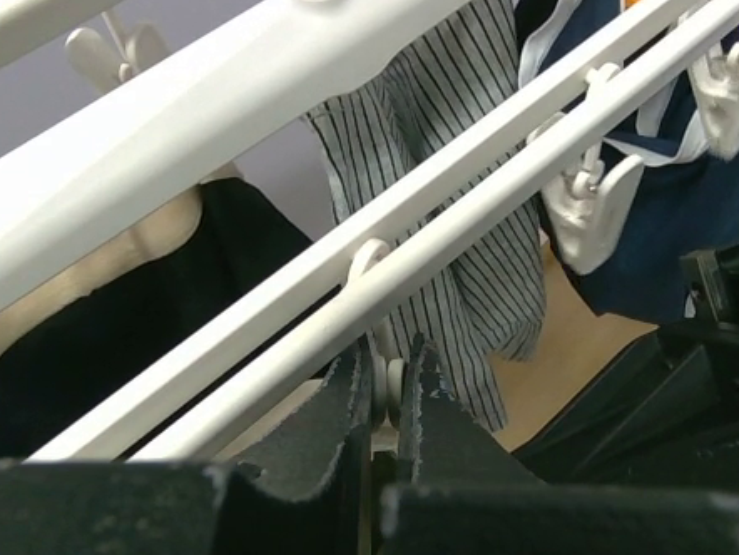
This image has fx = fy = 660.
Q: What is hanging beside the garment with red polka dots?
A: The patterned garment has dark stripes, not red polka dots.
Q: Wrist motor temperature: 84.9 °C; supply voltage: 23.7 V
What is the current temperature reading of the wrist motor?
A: 84.9 °C
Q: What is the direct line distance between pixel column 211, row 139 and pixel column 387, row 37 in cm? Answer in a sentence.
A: The actual distance between pixel column 211, row 139 and pixel column 387, row 37 is close to 4.4 centimetres.
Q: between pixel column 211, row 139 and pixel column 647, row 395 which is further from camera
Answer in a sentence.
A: Between pixel column 211, row 139 and pixel column 647, row 395, the object deeper in the scene is pixel column 647, row 395.
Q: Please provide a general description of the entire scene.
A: The photo shows a white drying rack with several garments and white clips hanging from it. The garments include a striped one, a black one and a dark blue one. The dark jaws of a gripper are visible at the bottom, close to a small white part beneath the rails.
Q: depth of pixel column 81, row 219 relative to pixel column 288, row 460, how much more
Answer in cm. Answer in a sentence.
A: How much farther pixel column 81, row 219 is than pixel column 288, row 460 from the camera: 4.7 centimetres.
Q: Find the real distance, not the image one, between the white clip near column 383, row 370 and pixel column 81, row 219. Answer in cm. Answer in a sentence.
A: The distance from the white clip near column 383, row 370 to pixel column 81, row 219 is 6.4 centimetres.
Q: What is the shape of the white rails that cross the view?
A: The white rails are long, straight and narrow bars.
